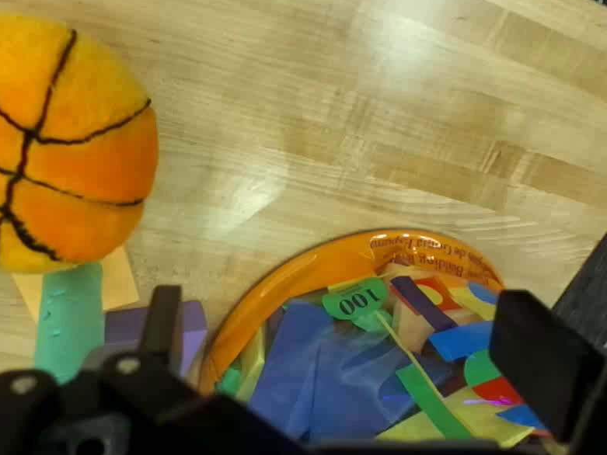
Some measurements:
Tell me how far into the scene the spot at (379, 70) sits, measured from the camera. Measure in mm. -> 387 mm or so.
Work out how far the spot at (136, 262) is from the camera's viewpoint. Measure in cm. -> The depth is 40 cm.
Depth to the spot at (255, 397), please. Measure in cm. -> It's roughly 39 cm from the lens.
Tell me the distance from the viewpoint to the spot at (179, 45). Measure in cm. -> About 34 cm.
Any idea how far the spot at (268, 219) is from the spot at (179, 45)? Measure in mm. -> 138 mm
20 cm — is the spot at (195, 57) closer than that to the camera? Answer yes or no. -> No
